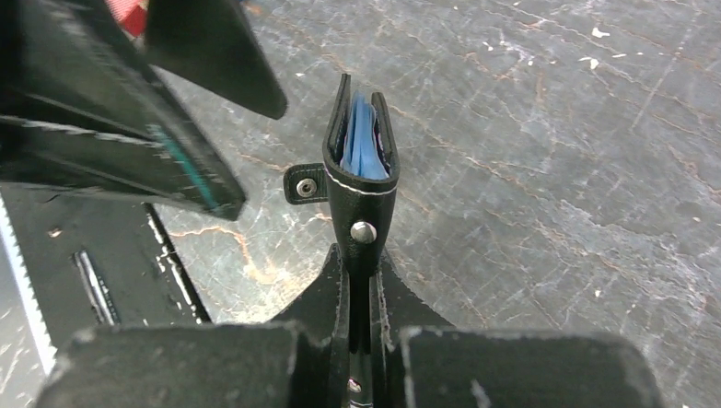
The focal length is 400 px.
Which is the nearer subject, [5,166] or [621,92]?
[5,166]

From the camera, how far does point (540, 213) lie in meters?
0.26

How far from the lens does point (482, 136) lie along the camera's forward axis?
281 millimetres

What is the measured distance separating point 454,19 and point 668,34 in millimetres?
148

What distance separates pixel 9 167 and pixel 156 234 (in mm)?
207

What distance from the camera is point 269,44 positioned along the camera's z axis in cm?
34.5

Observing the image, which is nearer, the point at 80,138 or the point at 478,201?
the point at 80,138

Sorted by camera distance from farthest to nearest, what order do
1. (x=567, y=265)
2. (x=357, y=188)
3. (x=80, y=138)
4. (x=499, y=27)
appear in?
(x=499, y=27) → (x=567, y=265) → (x=80, y=138) → (x=357, y=188)

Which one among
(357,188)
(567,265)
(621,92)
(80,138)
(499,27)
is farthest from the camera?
(499,27)

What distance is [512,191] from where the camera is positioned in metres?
0.27

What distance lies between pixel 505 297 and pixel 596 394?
0.24 metres

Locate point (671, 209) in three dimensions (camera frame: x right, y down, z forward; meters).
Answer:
(0.194, 0.003, 0.243)

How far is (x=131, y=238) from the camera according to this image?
1.060 feet

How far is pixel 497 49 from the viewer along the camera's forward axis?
29.7cm

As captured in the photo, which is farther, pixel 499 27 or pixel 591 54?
pixel 499 27

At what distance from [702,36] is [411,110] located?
0.20m

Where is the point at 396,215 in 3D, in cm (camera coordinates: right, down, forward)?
(2.5, 0.8, 28.0)

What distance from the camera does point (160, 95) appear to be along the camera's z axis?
11.9 centimetres

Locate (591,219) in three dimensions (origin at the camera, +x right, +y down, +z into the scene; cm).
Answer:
(14.8, 1.0, 25.1)

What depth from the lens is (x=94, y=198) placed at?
1.114ft

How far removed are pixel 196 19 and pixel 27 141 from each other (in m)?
0.10

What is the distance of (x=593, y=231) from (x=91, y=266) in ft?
1.22

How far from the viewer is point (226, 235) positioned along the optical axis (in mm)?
306
